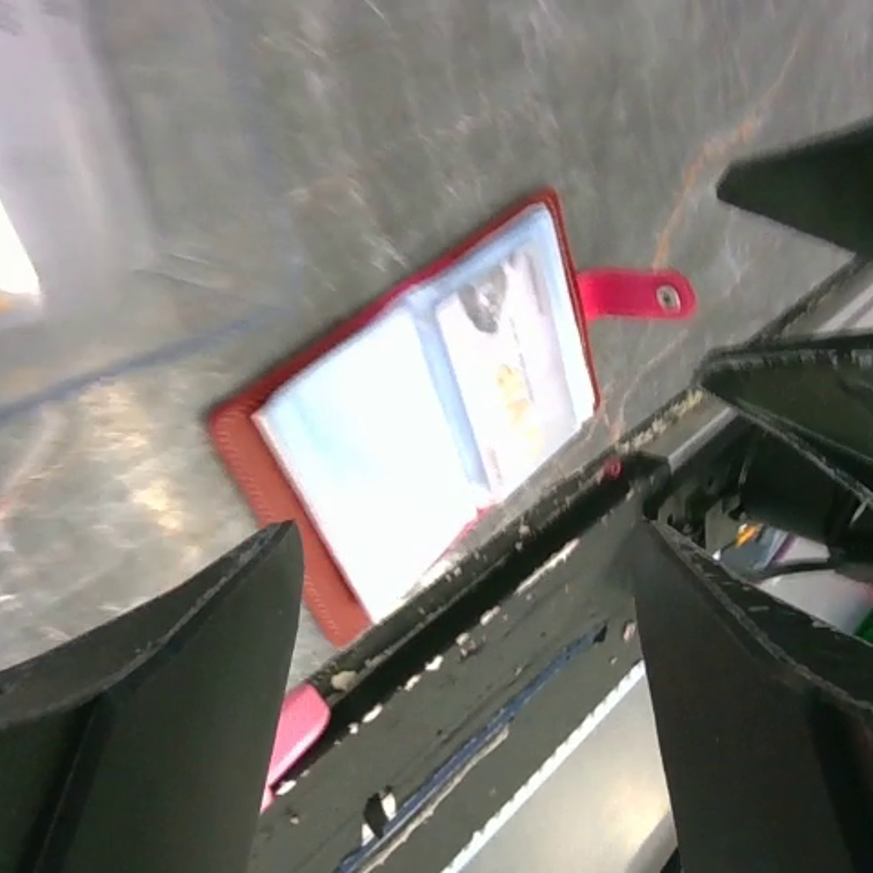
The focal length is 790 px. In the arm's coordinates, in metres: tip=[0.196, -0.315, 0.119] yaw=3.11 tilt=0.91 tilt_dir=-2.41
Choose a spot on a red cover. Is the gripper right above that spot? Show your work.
Red cover: pixel (615, 291)
Where the gripper would land: (202, 420)
Offset right in the image ≈ 0.172 m
Offset up in the image ≈ 0.023 m
Image right, in the arm's axes = (cos(yaw), sin(yaw)) = (cos(3.11), sin(3.11)) = (-1.000, 0.032)
Image up, in the arm's axes = (-sin(yaw), cos(yaw)) = (-0.032, -1.000)
Move = offset right × image right + offset up × image up = 0.172 × (-1.000, 0.032) + 0.023 × (-0.032, -1.000) = (-0.173, -0.017) m
Target = tip + move = (0.196, -0.315) + (-0.173, -0.017) = (0.023, -0.332) m
Distance to move = √((-0.173)² + (-0.017)²) = 0.174 m
Lined up (within 0.02 m)? 0.174 ≥ 0.02, so no
